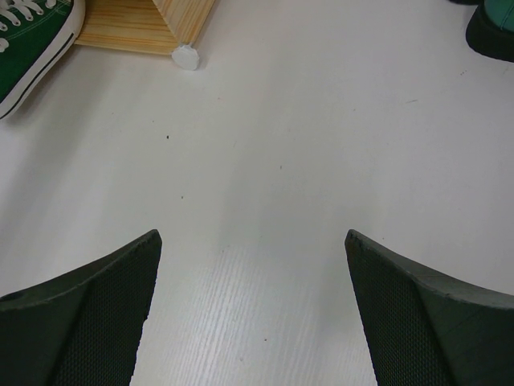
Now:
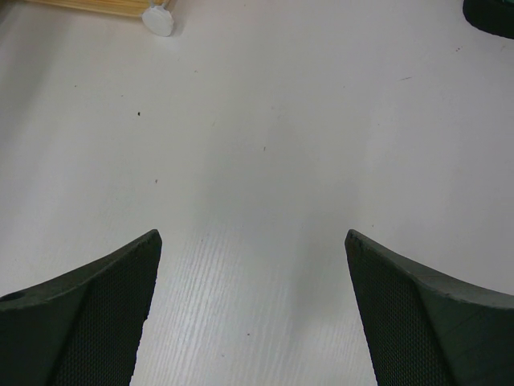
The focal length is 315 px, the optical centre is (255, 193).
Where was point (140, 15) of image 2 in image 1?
[171, 53]
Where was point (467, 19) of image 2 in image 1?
[469, 46]
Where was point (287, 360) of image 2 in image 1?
[301, 366]
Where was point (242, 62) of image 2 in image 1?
[260, 90]
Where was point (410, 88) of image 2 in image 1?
[417, 110]
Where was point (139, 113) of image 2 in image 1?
[168, 138]
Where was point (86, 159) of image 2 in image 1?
[121, 179]
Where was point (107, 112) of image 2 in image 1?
[140, 137]
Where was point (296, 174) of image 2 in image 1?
[310, 190]
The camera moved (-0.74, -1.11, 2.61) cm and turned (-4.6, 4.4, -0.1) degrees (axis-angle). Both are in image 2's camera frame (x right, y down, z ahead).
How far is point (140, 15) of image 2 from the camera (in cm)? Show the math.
Same point in image 1: (171, 53)
Lens distortion: small
Without the rotation = (171, 53) rotated by (4.6, -4.4, 0.1) degrees = (141, 17)
Parallax in y = 17 - 15 = 2 px, too small to triangulate
Depth by eye: about 37.6 cm
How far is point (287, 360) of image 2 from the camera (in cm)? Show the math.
Same point in image 1: (301, 366)
Lens distortion: small
Without the rotation = (301, 366) rotated by (4.6, -4.4, 0.1) degrees = (275, 333)
Parallax in y = 333 - 360 = -27 px
Pixels from centre = 333 - 193 = 140 px
Depth = (focal length * move down - pixels from centre * move ahead) / parallax = (315 * (-1.11) - 140 * 2.61) / (-27) = (-349.65 - 365.4) / (-27) = -715.05 / (-27) = 26.5 cm
